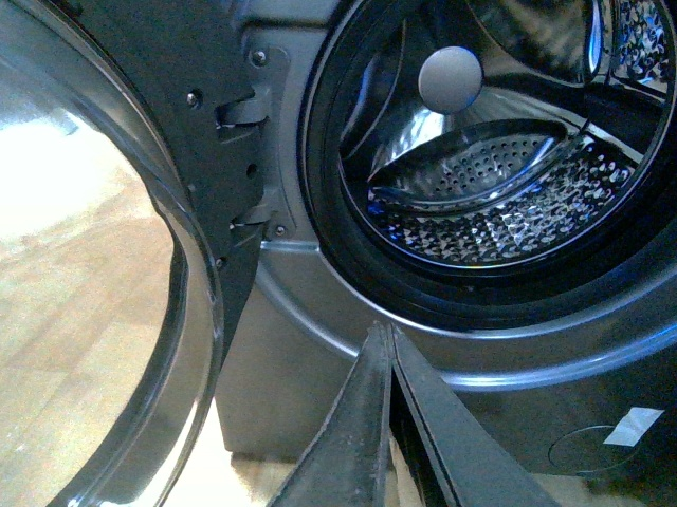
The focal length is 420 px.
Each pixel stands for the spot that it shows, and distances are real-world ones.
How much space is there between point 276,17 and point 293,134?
81mm

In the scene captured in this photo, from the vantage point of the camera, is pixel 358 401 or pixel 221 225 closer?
pixel 358 401

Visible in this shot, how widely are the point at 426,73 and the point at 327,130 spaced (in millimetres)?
446

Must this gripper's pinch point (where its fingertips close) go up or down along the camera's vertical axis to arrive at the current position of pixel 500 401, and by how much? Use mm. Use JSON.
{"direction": "down", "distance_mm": 141}

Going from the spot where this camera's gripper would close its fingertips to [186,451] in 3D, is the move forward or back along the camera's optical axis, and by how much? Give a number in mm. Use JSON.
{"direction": "forward", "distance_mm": 159}

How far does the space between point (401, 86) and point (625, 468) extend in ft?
2.102

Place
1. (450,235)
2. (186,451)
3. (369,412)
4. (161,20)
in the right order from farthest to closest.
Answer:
1. (450,235)
2. (186,451)
3. (161,20)
4. (369,412)

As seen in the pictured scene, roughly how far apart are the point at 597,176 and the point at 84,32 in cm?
74.4

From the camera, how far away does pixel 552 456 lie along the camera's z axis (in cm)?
51.8

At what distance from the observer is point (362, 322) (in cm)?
43.5

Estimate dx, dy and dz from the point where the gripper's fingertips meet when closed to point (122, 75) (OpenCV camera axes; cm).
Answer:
(-10.9, -10.3, 9.0)

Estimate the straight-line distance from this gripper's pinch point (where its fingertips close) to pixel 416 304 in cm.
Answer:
34.6

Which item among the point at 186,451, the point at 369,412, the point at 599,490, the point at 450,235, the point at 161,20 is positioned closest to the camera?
the point at 369,412

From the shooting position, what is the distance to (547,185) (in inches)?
30.19

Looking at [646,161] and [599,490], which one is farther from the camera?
[599,490]

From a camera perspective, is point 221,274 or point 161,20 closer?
point 161,20

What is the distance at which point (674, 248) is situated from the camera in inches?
14.86

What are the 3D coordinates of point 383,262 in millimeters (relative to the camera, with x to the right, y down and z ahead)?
(46, 3, 429)

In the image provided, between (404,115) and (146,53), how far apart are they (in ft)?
1.993

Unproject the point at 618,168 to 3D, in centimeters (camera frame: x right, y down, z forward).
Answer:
(43.2, -14.1, 64.4)

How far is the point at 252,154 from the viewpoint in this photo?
306 mm

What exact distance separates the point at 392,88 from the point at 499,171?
0.265 metres

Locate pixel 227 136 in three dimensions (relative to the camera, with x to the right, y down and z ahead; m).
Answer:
(-0.073, -0.082, 0.281)

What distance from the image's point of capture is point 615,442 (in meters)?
0.496

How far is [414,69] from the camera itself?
2.286 feet

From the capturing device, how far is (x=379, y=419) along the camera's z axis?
69 mm

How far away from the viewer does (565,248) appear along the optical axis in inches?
18.15
